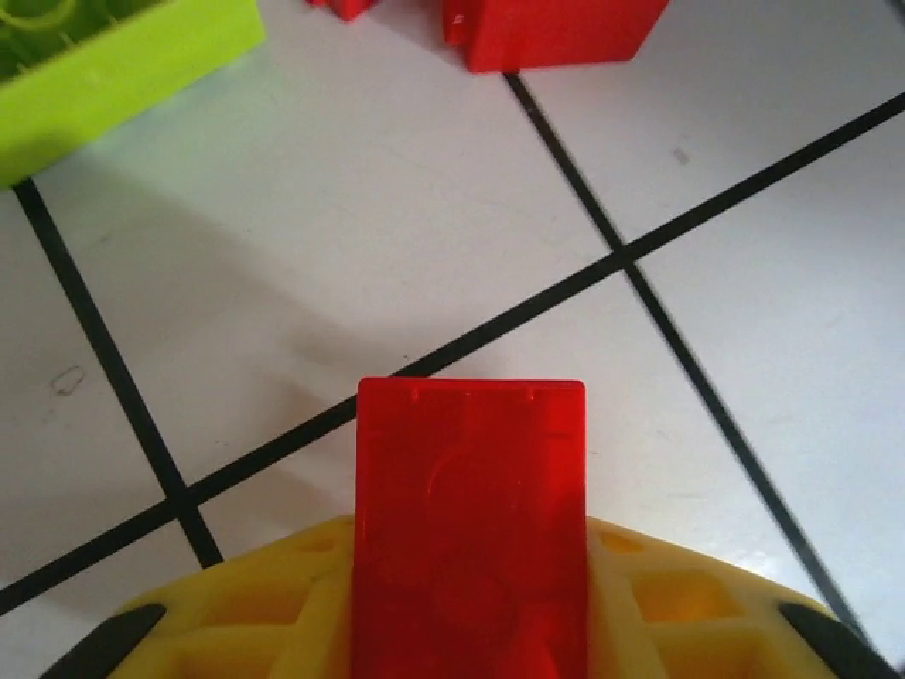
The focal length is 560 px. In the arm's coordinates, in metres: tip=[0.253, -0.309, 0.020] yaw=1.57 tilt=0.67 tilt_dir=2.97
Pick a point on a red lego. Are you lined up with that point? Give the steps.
Red lego: pixel (470, 524)
Spot straight below the gripper: (458, 546)
Gap right in the picture ≈ -0.006 m, after correcting for the viewing angle (in raw pixels, the point is right of the landing spot)
Gap up in the picture ≈ 0.009 m
Picture right, in the arm's axes = (cos(yaw), sin(yaw)) = (cos(1.57), sin(1.57)) = (0.001, 1.000)
Picture up, in the arm's axes = (-sin(yaw), cos(yaw)) = (-1.000, 0.001)
Move = gap right × picture right + gap up × picture up = -0.006 × (0.001, 1.000) + 0.009 × (-1.000, 0.001) = (-0.009, -0.006) m
New position = tip + move = (0.253, -0.309) + (-0.009, -0.006) = (0.244, -0.315) m
Distance to move = √((-0.009)² + (-0.006)²) = 0.011 m
Lined up (within 0.02 m)? 0.011 < 0.02, so yes
